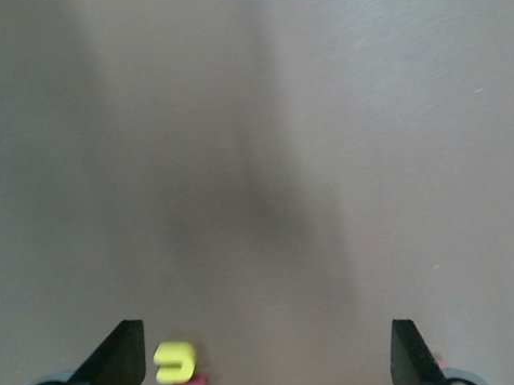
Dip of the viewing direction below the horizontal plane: 70°
